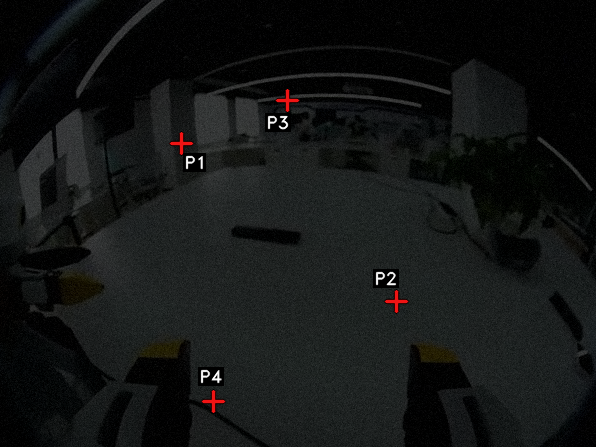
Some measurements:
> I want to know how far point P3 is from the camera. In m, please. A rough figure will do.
4.9
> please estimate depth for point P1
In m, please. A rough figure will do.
3.3
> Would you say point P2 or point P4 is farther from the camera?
point P2
